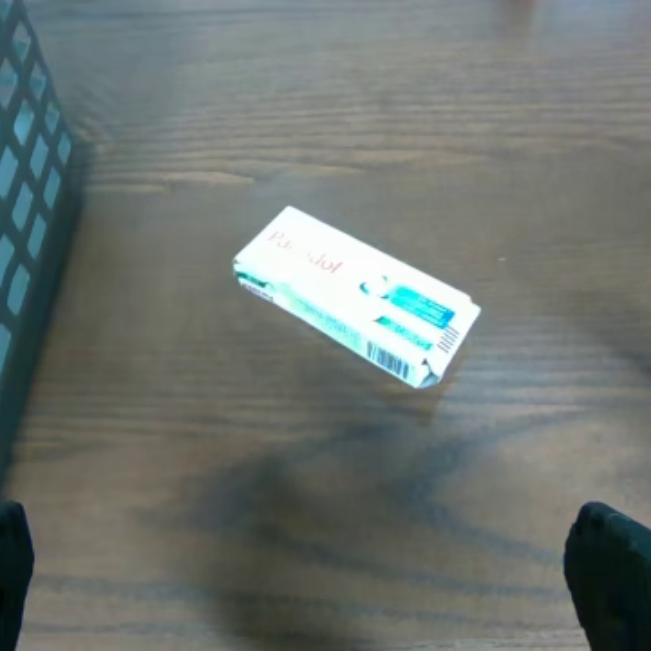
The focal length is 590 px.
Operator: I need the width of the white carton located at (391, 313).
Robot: around 2.1 in
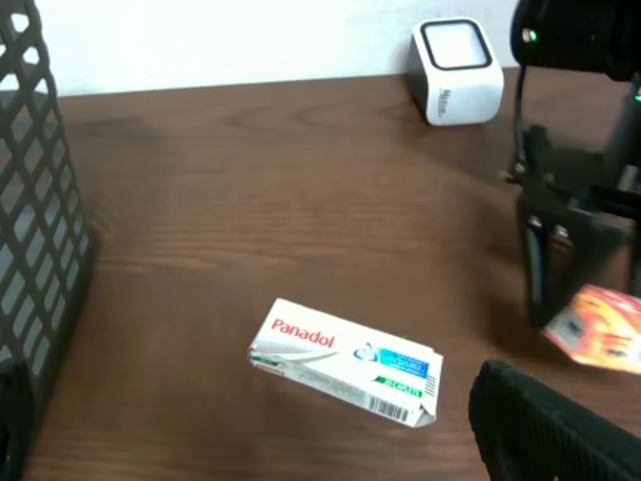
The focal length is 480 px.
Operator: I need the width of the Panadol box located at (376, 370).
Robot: around 2.1 in
